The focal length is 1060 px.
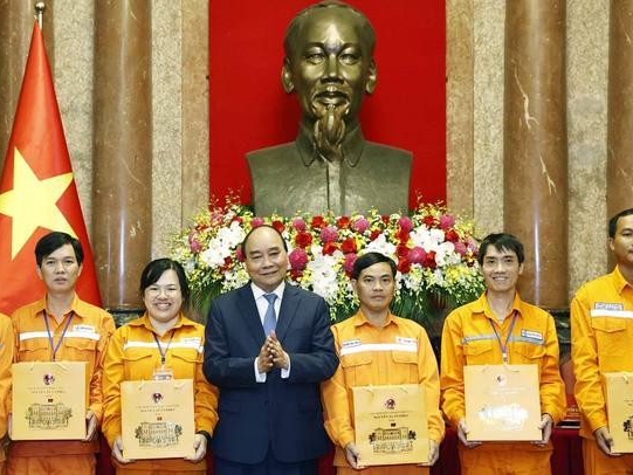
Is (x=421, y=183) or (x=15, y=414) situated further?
(x=421, y=183)

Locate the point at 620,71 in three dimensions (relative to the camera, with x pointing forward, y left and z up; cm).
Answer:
(728, -208, 113)

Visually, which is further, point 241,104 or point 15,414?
point 241,104

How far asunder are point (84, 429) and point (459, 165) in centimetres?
395

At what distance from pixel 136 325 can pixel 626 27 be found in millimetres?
4113

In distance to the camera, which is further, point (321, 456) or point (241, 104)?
point (241, 104)

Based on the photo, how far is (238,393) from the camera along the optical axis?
4817mm

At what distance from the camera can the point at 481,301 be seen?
5156mm

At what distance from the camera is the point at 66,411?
487cm

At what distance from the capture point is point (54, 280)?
5.20m

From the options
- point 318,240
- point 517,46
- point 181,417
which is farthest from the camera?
point 517,46

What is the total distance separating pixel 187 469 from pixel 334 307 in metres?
1.42

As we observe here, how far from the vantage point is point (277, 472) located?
188 inches

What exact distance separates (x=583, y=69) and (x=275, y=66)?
7.35 ft

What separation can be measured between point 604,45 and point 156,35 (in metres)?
3.27

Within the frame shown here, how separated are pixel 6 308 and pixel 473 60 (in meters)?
3.82

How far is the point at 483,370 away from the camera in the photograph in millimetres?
4827

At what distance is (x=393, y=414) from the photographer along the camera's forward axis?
469 cm

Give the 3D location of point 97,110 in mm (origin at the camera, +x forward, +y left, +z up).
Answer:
(7564, 1573, 913)

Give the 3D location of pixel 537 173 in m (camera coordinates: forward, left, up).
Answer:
(7.37, -1.53, 0.44)

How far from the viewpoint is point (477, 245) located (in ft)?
20.9

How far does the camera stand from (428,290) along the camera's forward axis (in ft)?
19.9

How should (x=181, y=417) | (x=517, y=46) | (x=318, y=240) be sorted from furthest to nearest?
(x=517, y=46) → (x=318, y=240) → (x=181, y=417)
